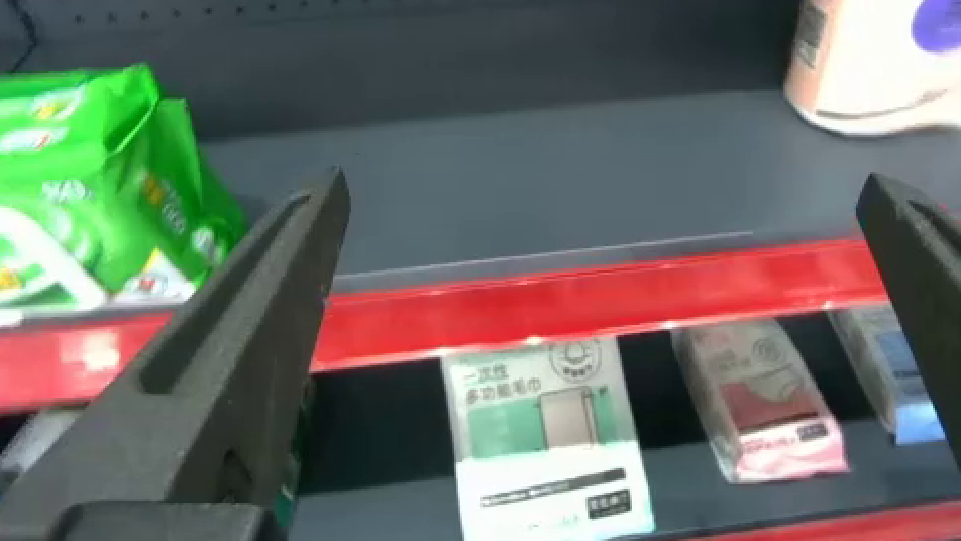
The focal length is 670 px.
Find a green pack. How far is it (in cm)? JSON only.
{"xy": [77, 214], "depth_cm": 28.9}
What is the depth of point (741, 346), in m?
0.752
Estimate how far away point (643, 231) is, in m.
0.359
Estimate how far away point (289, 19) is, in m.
0.556
